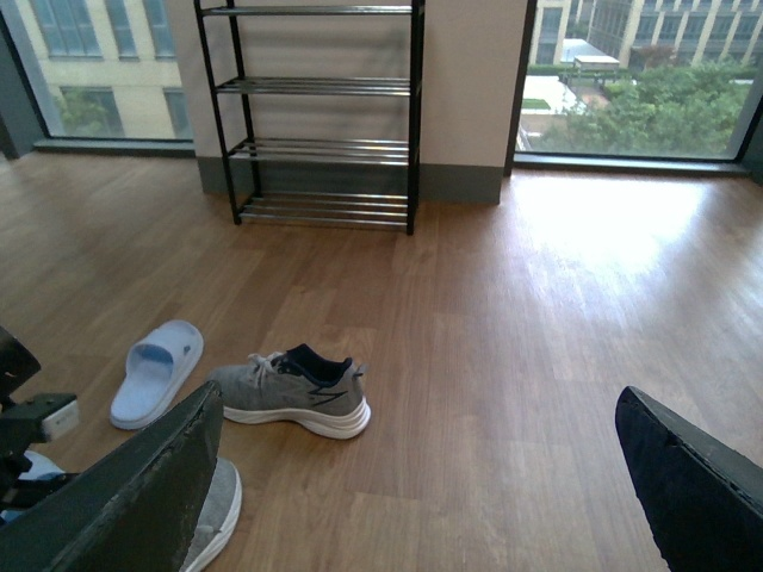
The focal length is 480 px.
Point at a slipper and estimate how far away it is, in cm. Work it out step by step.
Position in the image: (162, 360)
Edge pixels: (116, 426), (186, 322)
Span in the image = √((186 - 116)² + (426 - 322)²) = 125 px
Physical span ≈ 20.6 cm
Distance = focal length × physical span / span in the image = 480 × 20.6 / 125 = 79.1 cm
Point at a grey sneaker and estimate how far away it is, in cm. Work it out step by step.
Position in the image: (303, 387)
Edge pixels: (285, 420), (297, 347)
Span in the image = √((297 - 285)² + (420 - 347)²) = 74 px
Physical span ≈ 11.2 cm
Distance = focal length × physical span / span in the image = 480 × 11.2 / 74 = 72.6 cm
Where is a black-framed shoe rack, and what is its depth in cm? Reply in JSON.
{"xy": [370, 203], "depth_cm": 143.6}
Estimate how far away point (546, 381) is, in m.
0.807
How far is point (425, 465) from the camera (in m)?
0.672
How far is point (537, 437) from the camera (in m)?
0.711
